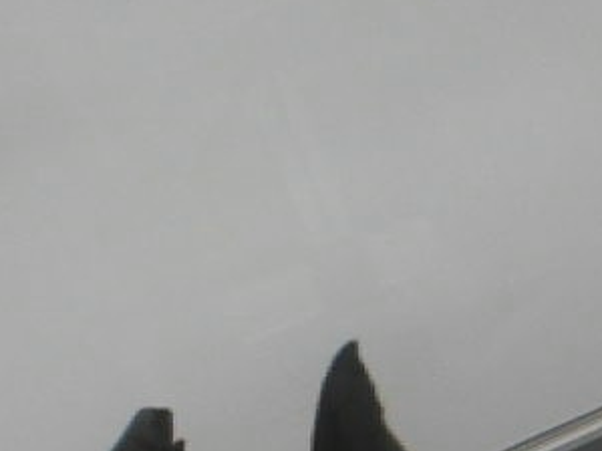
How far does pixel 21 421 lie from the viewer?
382 mm

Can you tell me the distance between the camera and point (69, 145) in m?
0.346

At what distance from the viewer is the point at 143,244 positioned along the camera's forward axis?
14.63 inches

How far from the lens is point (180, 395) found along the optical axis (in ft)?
1.325

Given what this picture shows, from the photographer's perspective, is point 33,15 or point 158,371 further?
point 158,371

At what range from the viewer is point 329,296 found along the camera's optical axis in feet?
1.350

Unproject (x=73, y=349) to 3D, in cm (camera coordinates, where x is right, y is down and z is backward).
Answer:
(-8.8, 4.8, -37.8)

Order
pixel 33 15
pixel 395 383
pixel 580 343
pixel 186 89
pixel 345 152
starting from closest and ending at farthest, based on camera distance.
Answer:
1. pixel 33 15
2. pixel 186 89
3. pixel 345 152
4. pixel 395 383
5. pixel 580 343

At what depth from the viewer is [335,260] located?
15.98 inches

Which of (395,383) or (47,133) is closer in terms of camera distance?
(47,133)

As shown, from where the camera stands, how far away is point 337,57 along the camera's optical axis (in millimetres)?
371

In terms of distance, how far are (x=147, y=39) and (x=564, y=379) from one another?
0.868ft

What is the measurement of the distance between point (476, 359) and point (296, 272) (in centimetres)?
10.6

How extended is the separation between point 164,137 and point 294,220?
6.5 centimetres

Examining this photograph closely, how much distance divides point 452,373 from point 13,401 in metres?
0.195

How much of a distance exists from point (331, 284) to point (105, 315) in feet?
0.309

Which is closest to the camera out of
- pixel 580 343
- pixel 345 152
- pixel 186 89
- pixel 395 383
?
pixel 186 89

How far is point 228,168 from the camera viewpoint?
1.221ft

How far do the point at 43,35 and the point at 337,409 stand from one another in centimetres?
24.8

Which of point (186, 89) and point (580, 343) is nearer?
point (186, 89)

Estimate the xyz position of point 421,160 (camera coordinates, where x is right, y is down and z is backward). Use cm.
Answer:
(4.9, -2.6, -40.2)

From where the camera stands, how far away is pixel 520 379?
0.468m

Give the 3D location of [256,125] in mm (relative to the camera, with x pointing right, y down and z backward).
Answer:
(-17, -37, -370)
